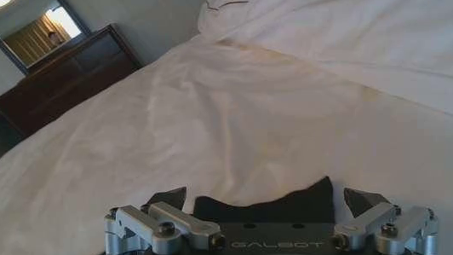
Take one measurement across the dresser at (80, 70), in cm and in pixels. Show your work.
True size ≈ 115.6 cm
Endpoints: (3, 117), (126, 42)
Size in pixels = √((126 - 3)² + (117 - 42)²) = 144 px
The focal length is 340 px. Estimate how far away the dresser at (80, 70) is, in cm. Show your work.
Depth = focal length · true size / size in pixels = 340 · 115.6 / 144 = 272.9 cm
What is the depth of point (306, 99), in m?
0.426
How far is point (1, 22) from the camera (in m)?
2.862
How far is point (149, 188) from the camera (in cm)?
44.4
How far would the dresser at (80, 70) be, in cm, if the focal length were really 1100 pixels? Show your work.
Depth = focal length · true size / size in pixels = 1100 · 115.6 / 144 = 883.1 cm
